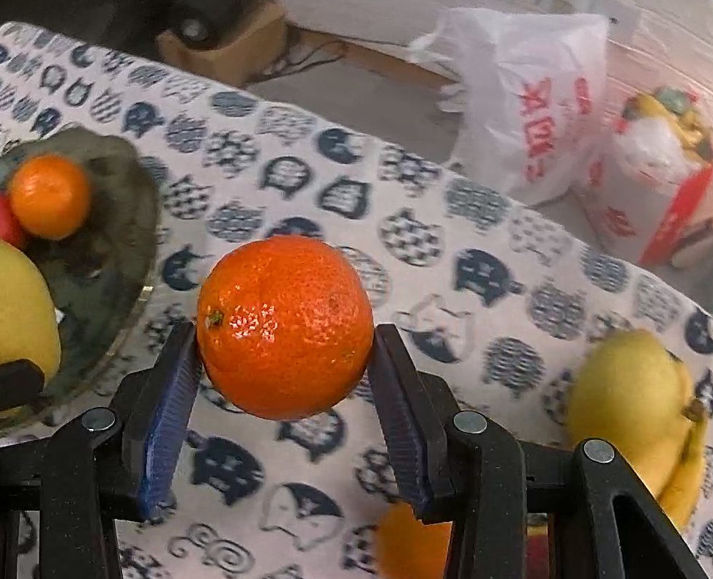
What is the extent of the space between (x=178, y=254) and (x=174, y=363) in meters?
0.22

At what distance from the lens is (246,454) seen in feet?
0.76

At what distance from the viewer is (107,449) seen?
2.80 inches

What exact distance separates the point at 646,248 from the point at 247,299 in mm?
689

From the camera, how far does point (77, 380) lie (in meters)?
0.25

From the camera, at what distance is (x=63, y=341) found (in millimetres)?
269

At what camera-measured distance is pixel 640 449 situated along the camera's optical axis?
0.21 m

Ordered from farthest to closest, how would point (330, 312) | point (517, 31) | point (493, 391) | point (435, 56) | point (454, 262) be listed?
point (435, 56)
point (517, 31)
point (454, 262)
point (493, 391)
point (330, 312)

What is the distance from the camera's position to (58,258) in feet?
0.98

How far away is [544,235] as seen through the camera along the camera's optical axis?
0.28m

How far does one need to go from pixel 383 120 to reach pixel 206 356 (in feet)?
2.63

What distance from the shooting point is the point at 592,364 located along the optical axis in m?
0.23

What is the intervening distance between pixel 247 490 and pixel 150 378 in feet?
0.54

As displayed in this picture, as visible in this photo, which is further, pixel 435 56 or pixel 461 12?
pixel 435 56

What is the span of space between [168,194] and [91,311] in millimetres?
107

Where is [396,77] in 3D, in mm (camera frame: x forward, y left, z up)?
(866, -94, 434)

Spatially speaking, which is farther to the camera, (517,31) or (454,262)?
(517,31)

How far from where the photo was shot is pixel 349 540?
228 mm

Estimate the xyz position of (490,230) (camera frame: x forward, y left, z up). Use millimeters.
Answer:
(288, -89, 36)

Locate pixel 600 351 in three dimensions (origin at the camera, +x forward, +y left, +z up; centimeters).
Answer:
(23.3, -14.2, -4.0)

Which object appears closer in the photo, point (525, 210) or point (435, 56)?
point (525, 210)

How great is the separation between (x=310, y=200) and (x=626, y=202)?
0.50 m

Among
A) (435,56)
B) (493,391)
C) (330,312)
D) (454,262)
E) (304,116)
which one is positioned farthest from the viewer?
(435,56)
